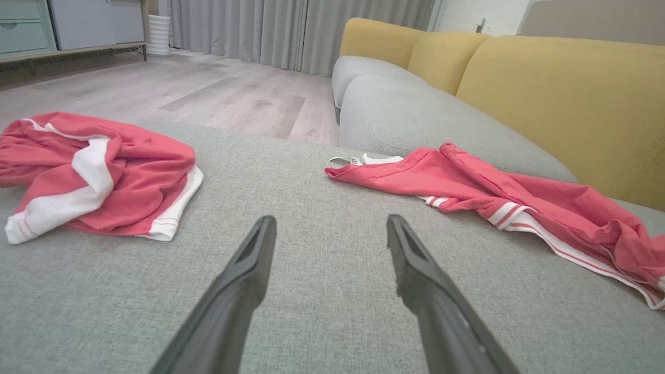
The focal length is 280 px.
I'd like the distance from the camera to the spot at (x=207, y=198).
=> 25.1 centimeters
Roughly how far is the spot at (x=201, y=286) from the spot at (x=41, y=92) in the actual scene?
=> 199.5 centimeters
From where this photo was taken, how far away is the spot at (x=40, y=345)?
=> 13.0 centimeters
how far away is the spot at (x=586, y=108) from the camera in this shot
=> 76.8 centimeters
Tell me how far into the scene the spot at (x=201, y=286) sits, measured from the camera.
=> 17.4 centimeters
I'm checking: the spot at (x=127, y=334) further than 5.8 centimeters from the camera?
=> yes
